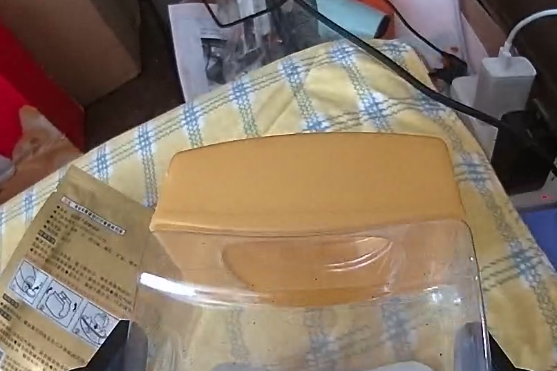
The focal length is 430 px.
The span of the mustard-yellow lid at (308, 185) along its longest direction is 3 inches.
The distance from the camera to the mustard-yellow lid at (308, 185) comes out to 5 inches.
